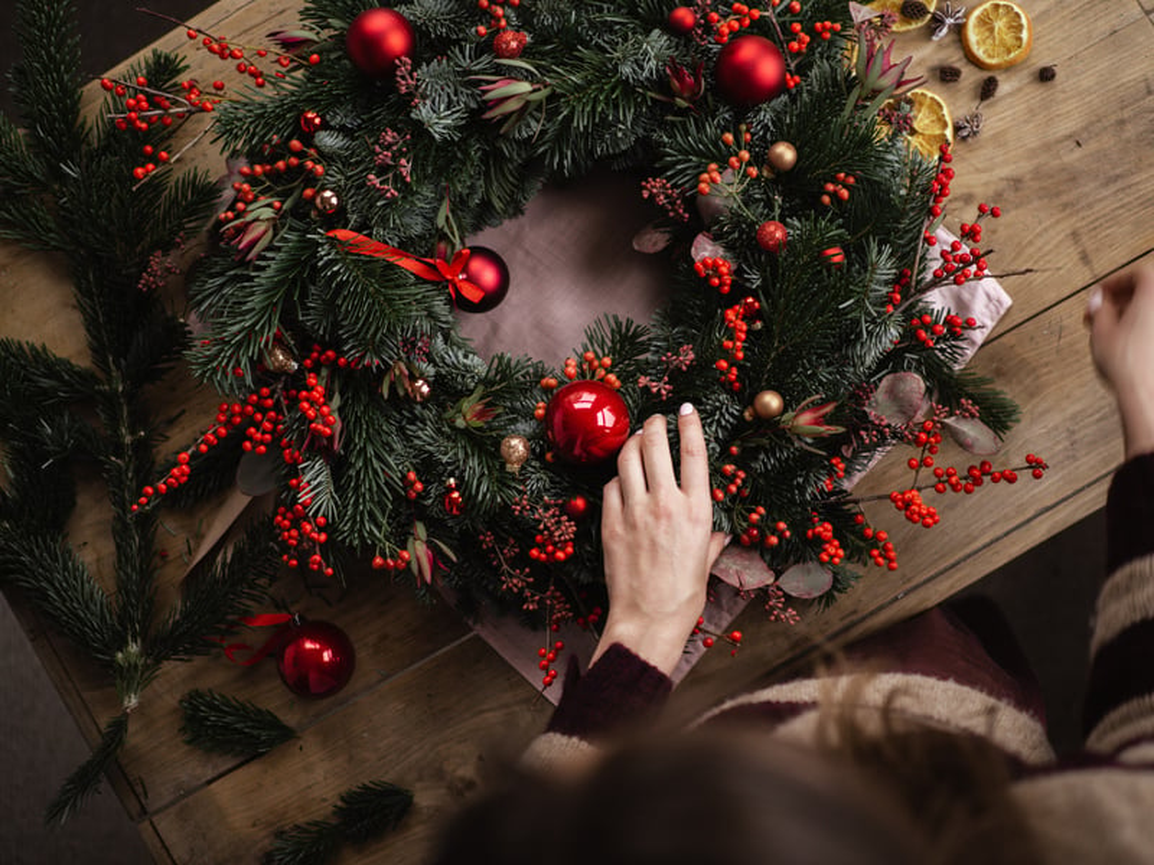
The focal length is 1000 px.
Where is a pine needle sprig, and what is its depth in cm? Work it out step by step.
Pixel: (231, 724)
Edges: (182, 711), (292, 738)
Size in the image = √((292 - 182)² + (738 - 711)²) = 113 px
Physical size ≈ 9.0 cm
Distance from the camera = focal length × physical size / size in the image = 1000 × 9.0 / 113 = 79.6 cm
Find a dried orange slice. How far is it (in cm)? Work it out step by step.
Pixel: (928, 123)
Edges: (921, 88), (935, 157)
Size in the image = √((935 - 921)² + (157 - 88)²) = 70 px
Physical size ≈ 5.5 cm
Distance from the camera = focal length × physical size / size in the image = 1000 × 5.5 / 70 = 78.6 cm
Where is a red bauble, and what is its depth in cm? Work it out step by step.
Pixel: (587, 423)
Edges: (582, 464), (592, 381)
Size in the image = √((592 - 582)² + (464 - 381)²) = 84 px
Physical size ≈ 5.4 cm
Distance from the camera = focal length × physical size / size in the image = 1000 × 5.4 / 84 = 64.3 cm
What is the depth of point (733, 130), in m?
0.68
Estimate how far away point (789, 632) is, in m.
0.80
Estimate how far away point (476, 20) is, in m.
0.68
